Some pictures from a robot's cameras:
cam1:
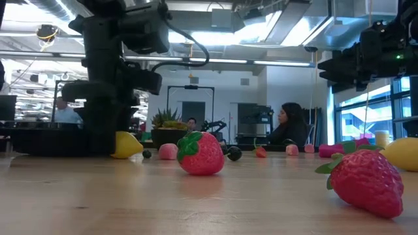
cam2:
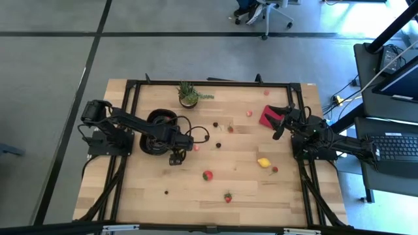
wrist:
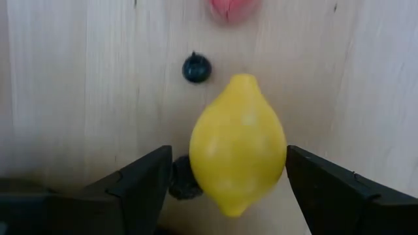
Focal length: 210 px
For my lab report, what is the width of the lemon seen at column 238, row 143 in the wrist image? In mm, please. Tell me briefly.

48 mm wide.

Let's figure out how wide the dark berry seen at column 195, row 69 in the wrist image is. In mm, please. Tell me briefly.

Best guess: 15 mm.

